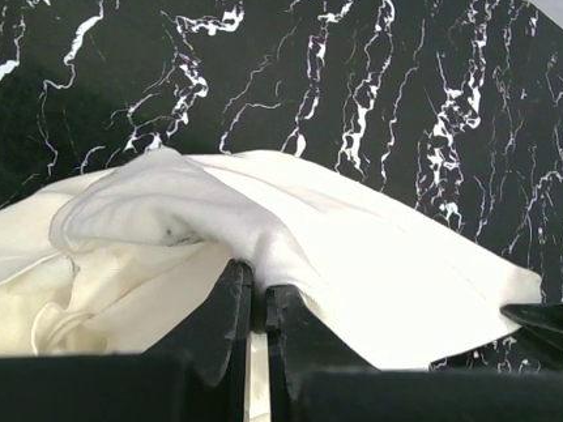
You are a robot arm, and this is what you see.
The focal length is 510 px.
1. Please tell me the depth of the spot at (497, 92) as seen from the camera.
58.5 cm
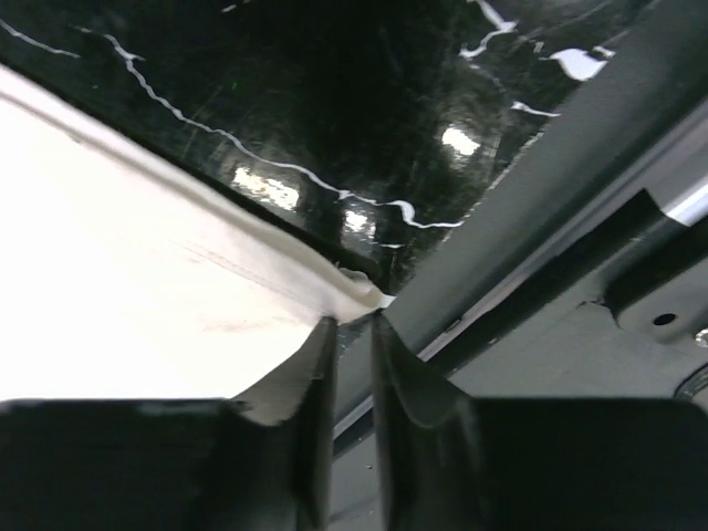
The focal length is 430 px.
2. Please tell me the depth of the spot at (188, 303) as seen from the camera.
14.1 cm
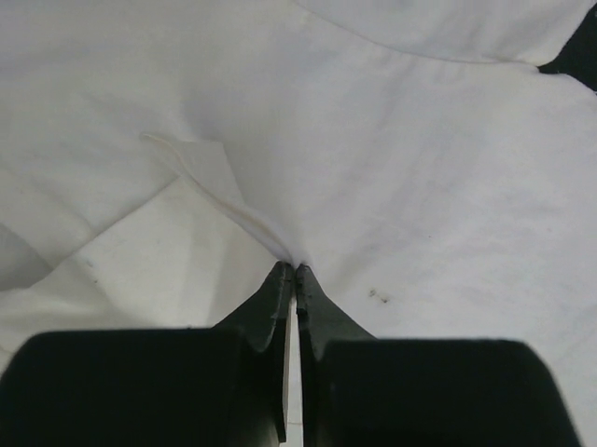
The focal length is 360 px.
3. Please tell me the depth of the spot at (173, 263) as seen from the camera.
19.6 cm
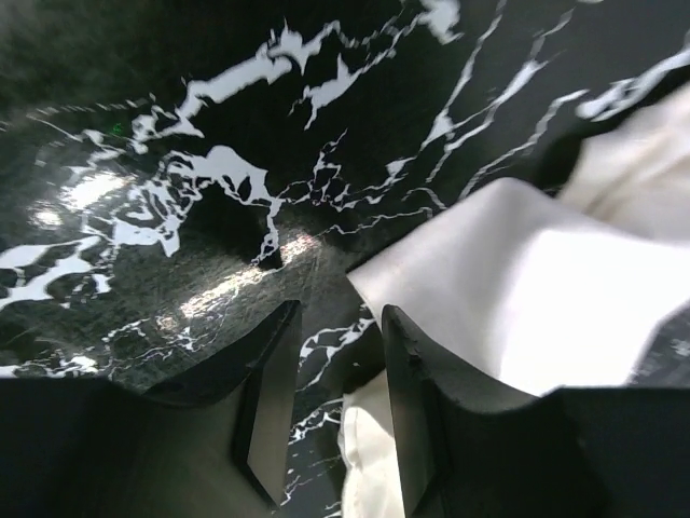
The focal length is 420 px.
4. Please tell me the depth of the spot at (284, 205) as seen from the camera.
14.2 cm
